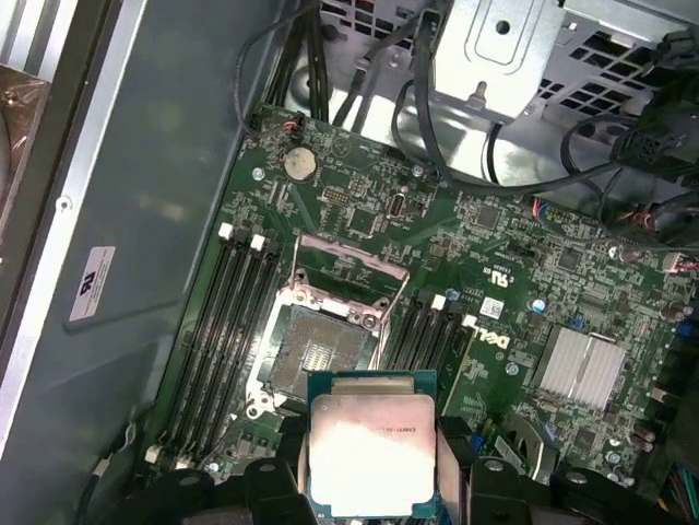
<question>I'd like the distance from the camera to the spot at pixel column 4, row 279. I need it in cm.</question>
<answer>12.9</answer>
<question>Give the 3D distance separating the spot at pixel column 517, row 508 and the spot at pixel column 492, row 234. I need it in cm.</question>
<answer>20.9</answer>
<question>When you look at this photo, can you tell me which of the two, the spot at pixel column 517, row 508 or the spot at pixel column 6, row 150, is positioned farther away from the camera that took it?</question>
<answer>spot at pixel column 6, row 150</answer>
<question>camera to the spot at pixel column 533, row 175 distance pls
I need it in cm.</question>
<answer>28.7</answer>
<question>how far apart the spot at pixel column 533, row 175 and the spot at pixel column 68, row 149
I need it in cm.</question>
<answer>26.2</answer>
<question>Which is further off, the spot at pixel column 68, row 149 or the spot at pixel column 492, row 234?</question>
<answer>spot at pixel column 492, row 234</answer>
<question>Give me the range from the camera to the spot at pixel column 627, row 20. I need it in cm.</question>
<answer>19.2</answer>
